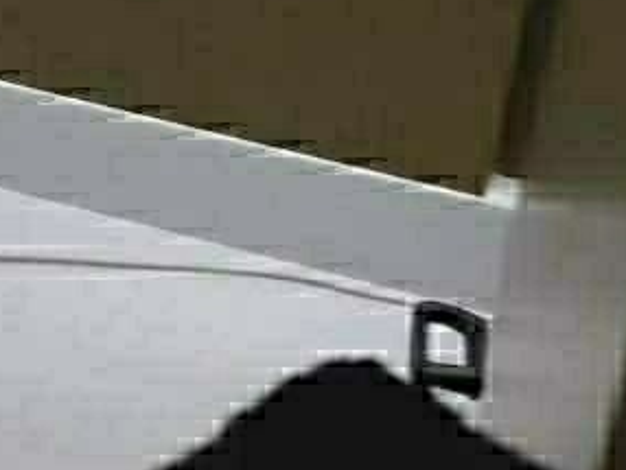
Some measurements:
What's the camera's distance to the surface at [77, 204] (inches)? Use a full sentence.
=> The estimated depth of the surface at [77, 204] from the camera is 42.3 inches.
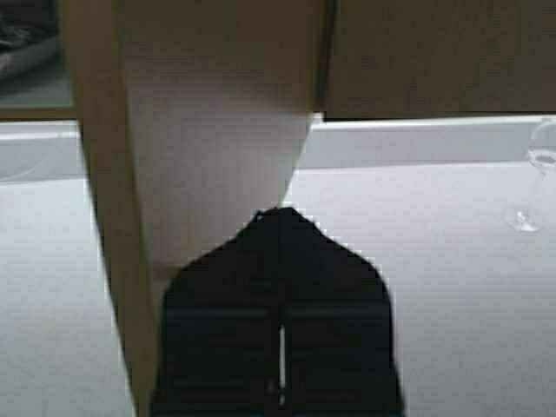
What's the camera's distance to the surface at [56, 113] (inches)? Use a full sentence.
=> The estimated depth of the surface at [56, 113] from the camera is 21.1 inches.
